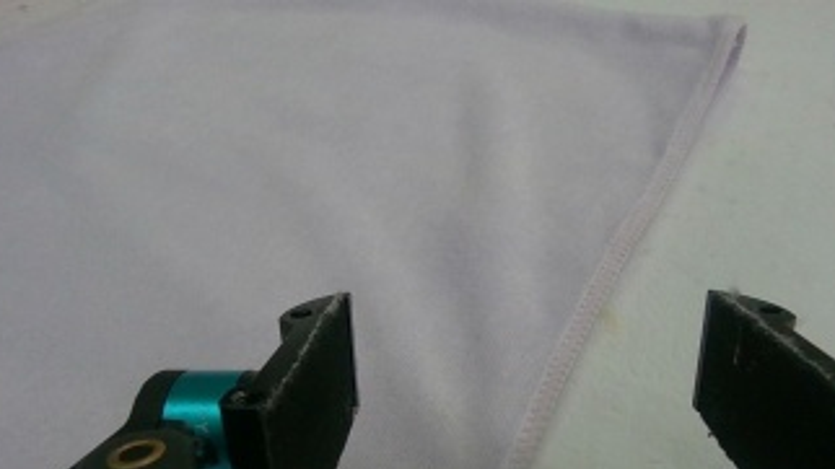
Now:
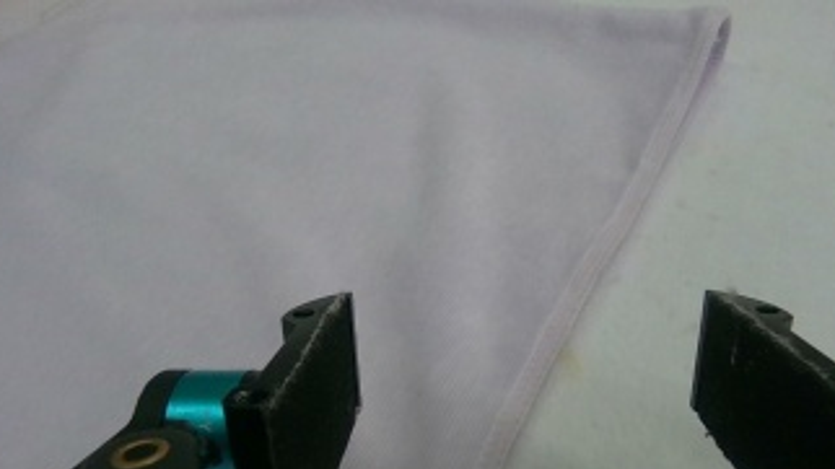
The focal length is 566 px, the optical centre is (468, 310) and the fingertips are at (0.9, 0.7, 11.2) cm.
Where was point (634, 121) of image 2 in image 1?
[660, 113]
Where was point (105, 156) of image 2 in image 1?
[158, 127]
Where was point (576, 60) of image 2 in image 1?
[604, 58]
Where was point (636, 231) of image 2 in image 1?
[665, 209]
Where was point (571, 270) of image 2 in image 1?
[609, 239]
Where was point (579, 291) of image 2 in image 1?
[617, 256]
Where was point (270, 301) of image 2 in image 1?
[330, 259]
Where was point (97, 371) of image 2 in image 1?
[169, 316]
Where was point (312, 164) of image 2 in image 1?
[360, 140]
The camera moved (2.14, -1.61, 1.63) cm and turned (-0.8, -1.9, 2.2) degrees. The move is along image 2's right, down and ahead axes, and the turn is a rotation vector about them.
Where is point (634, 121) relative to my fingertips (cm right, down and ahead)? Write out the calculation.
In image 1: (660, 113)
Lens distortion: small
Without the rotation = (660, 113) rotated by (0.8, 1.9, -2.2) degrees = (674, 94)
Parallax in x = 674 - 634 = 40 px
Pixels from centre = 674 - 468 = 206 px
Depth = (focal length · move right - pixels from centre · move ahead) / parallax = (566 · 2.14 - 206 · 1.63) / 40 = (1211.24 - 335.78) / 40 = 875.46 / 40 = 21.9 cm
Right of the camera = (x - centre x) · depth / focal length = (634 - 468) · 21.9 / 566 = 6.4 cm
Down from the camera = (y - centre y) · depth / focal length = (121 - 310) · 21.9 / 566 = -7.3 cm
Offset = (right, down, depth) - fingertips = (6.4, -7.3, 21.9) - (0.9, 0.7, 11.2) = (5.5, -8.0, 10.7) cm
Is that point where the fingertips would close? no
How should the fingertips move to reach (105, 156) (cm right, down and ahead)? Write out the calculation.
In image 1: (158, 127)
Lens distortion: small
Without the rotation = (158, 127) rotated by (0.8, 1.9, -2.2) degrees = (174, 133)
Parallax in x = 174 - 105 = 69 px
Pixels from centre = 174 - 468 = -294 px
Depth = (focal length · move right - pixels from centre · move ahead) / parallax = (566 · 2.14 - (-294) · 1.63) / 69 = (1211.24 - (-479.22)) / 69 = 1690.46 / 69 = 24.5 cm
Right of the camera ≈ -15.9 cm
Down from the camera ≈ -6.7 cm
Offset = (right, down, depth) - fingertips = (-15.9, -6.7, 24.5) - (0.9, 0.7, 11.2) = (-16.8, -7.4, 13.3) cm
Is that point where the fingertips would close? no
